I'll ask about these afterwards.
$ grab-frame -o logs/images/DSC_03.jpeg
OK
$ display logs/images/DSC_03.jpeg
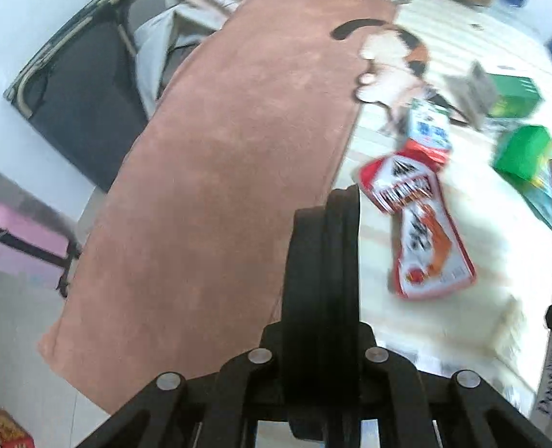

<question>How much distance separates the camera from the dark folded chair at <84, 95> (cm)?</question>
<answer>73.1 cm</answer>
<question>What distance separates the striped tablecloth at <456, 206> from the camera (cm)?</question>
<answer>31.9 cm</answer>
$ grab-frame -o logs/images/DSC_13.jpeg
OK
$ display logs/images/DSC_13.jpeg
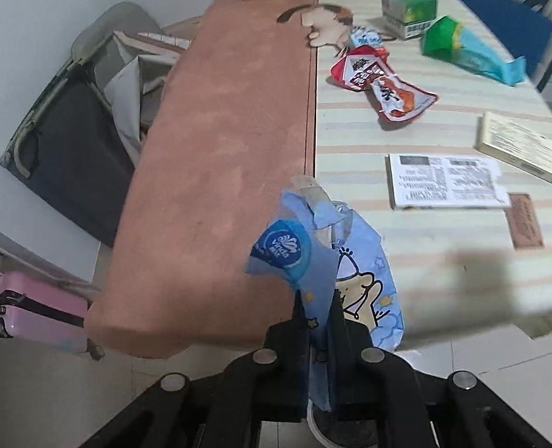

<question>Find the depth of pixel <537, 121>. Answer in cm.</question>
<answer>32.2 cm</answer>
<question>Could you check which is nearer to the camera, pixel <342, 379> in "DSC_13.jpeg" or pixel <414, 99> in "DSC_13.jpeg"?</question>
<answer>pixel <342, 379> in "DSC_13.jpeg"</answer>
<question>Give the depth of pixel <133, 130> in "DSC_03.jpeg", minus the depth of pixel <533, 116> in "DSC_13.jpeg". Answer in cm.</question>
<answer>67.2 cm</answer>
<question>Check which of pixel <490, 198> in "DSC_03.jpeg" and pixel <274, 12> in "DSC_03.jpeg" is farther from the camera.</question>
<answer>pixel <274, 12> in "DSC_03.jpeg"</answer>
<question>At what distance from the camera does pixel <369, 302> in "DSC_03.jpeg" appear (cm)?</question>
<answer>29.4 cm</answer>
